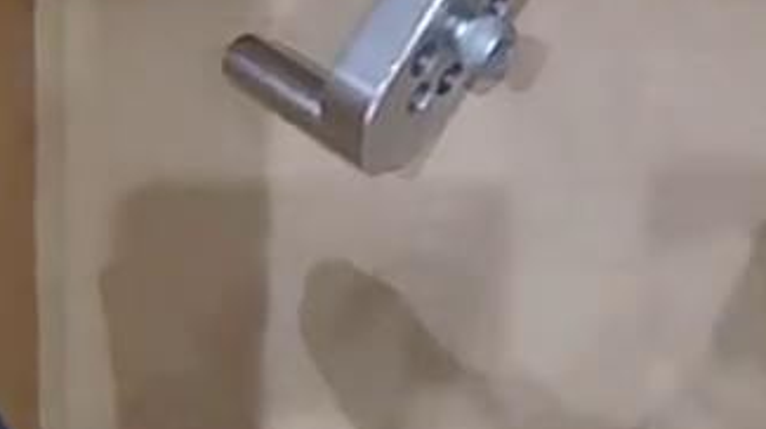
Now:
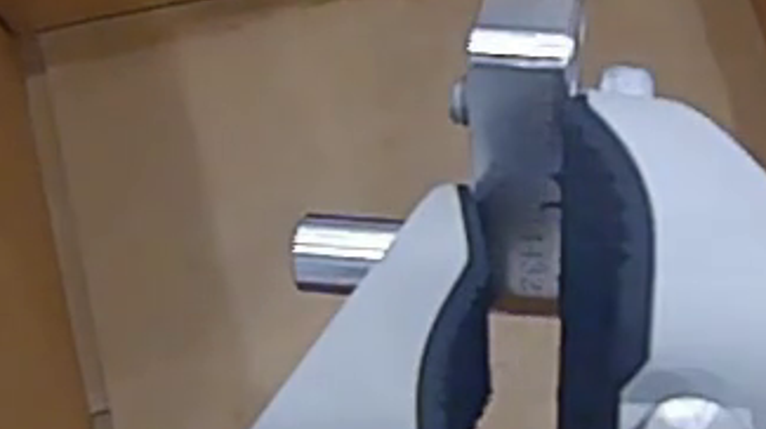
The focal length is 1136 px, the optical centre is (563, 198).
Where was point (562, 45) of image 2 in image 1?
moved
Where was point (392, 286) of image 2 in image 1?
moved
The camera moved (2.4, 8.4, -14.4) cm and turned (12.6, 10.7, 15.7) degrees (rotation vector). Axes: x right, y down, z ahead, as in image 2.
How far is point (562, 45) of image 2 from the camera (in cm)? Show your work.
Same point in image 1: it moved, so can't triangulate
Estimated depth ~ 12.1 cm
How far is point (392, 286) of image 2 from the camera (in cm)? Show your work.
Same point in image 1: it moved, so can't triangulate
Estimated depth ~ 11.2 cm
